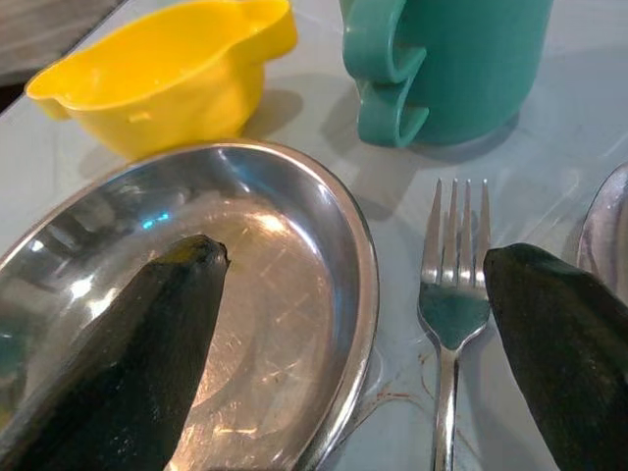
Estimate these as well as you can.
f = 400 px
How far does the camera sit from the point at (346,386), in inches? That's 4 in.
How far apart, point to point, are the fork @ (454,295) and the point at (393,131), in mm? Somewhere around 56 mm.
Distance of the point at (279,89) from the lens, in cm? About 25 cm from the camera.
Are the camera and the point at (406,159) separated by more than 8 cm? Yes
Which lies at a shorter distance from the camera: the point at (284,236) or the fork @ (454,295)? The closer one is the fork @ (454,295).
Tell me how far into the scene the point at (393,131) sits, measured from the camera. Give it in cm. Approximately 12 cm.
